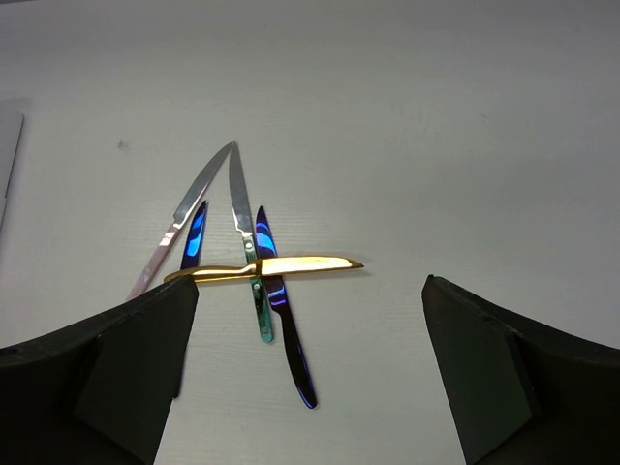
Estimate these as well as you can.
<question>Would the pink-handled knife seen at <161, 253> appear on the left or right if this photo were shown unmirrored?</question>
<answer>left</answer>
<question>After the dark blue knife seen at <287, 320> and the pink-handled knife seen at <161, 253> trade places, the dark blue knife seen at <287, 320> ends up on which side of where it started in the image, right or left?</question>
<answer>left</answer>
